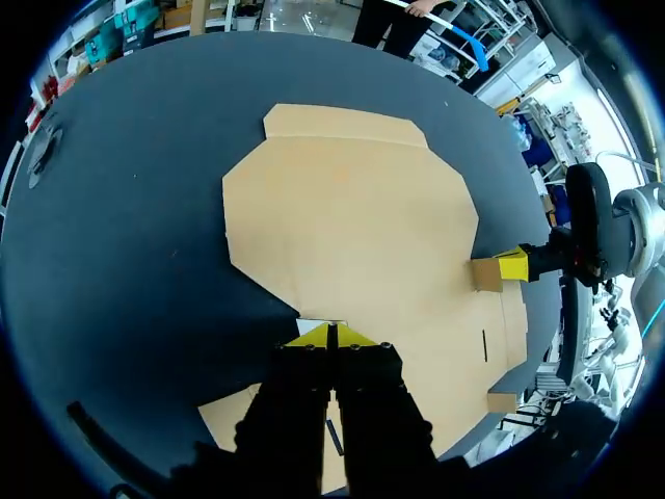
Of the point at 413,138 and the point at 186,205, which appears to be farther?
the point at 413,138

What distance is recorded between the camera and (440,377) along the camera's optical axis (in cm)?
16.0

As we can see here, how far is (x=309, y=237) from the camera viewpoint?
150 millimetres

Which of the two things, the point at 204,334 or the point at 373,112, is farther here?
the point at 373,112

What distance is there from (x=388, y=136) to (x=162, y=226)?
0.221 metres

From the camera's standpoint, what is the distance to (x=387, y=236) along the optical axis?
17.3cm

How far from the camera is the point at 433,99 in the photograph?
285 millimetres

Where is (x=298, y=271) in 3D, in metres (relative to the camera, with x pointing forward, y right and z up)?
(0.142, -0.023, -0.018)

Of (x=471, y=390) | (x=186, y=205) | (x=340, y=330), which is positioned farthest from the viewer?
(x=471, y=390)

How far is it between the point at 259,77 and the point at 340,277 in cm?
22.2

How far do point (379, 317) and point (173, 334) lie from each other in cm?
14.6

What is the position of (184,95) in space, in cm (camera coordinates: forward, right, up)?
(14.3, -15.2, 15.1)

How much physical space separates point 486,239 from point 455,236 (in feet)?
0.231

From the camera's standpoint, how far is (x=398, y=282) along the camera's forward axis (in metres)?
0.167

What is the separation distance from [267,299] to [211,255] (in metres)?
0.047

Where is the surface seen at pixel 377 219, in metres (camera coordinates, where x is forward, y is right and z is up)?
(0.174, 0.035, 0.020)

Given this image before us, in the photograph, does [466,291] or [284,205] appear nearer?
[284,205]

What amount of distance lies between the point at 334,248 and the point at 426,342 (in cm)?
11.4

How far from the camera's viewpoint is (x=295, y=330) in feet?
0.438

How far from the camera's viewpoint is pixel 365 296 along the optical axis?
15.4 cm

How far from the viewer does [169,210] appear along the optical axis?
12.2cm

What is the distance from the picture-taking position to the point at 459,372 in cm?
16.9

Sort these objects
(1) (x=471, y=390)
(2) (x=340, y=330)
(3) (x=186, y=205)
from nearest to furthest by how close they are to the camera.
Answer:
(2) (x=340, y=330)
(3) (x=186, y=205)
(1) (x=471, y=390)
